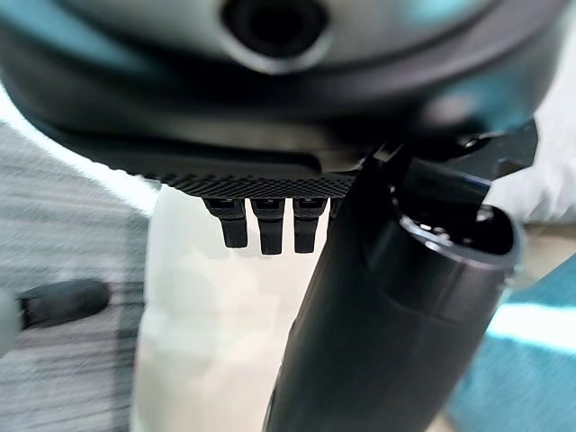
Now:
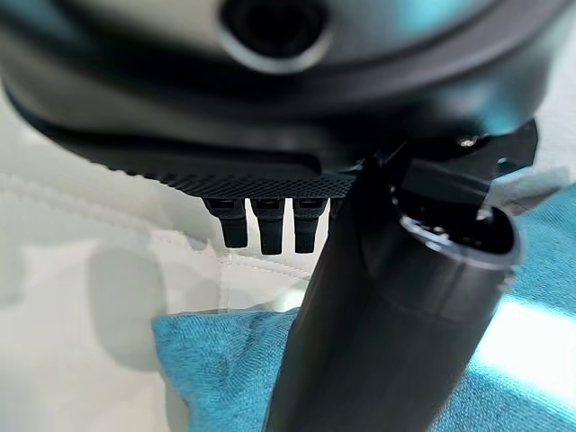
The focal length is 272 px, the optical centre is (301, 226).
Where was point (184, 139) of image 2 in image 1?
on the gripper
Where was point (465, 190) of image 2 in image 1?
on the gripper
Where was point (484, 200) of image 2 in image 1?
on the gripper
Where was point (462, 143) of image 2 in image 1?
on the gripper
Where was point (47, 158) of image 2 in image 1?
hidden
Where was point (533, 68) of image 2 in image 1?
on the gripper
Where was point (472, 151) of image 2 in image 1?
on the gripper
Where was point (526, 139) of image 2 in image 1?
on the gripper
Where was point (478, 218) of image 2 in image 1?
on the gripper
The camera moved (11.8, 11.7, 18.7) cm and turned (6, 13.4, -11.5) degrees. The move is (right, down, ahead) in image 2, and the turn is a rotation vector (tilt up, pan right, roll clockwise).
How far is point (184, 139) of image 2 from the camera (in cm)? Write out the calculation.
Match in image 1: it moves with the camera, so can't triangulate
Depth: about 5.6 cm
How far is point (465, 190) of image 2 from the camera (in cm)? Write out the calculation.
Match in image 1: it moves with the camera, so can't triangulate
Depth: about 5.9 cm
